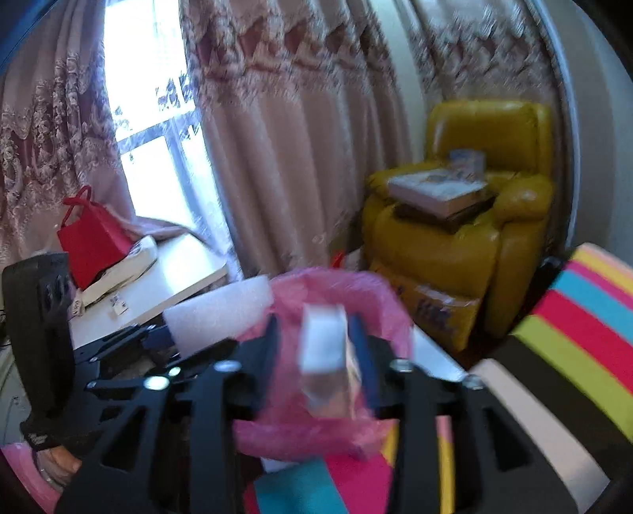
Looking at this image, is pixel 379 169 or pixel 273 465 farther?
pixel 379 169

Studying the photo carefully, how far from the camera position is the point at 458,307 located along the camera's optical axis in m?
0.79

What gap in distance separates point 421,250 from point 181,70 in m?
1.33

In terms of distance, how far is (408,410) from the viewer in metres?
0.06

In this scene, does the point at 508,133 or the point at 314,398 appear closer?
the point at 314,398

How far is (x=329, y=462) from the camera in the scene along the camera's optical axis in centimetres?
14.7

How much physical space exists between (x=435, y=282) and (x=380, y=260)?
1.016 ft

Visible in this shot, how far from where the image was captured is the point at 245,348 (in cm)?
9.4

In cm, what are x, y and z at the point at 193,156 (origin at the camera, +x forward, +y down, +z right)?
(94.6, -47.6, -56.0)

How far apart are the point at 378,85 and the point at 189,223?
51.06 inches

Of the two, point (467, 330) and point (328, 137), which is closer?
point (467, 330)

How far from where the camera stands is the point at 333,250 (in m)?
1.36

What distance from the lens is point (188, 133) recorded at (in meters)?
0.89

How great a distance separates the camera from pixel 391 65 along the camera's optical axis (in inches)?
40.83

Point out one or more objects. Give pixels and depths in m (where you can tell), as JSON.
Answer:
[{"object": "red gift bag", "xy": [91, 241]}, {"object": "pink bag", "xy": [380, 301], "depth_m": 0.253}, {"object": "striped colourful mat", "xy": [586, 328]}, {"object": "white table", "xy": [174, 285], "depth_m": 0.471}, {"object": "foam sheet", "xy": [222, 312]}, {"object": "yellow armchair", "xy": [463, 222], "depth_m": 0.836}]

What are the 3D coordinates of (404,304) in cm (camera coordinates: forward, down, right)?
(104.1, 19.7, 40.1)

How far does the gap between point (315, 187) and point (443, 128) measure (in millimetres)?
911

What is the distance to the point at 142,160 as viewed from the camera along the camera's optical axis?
0.87 metres
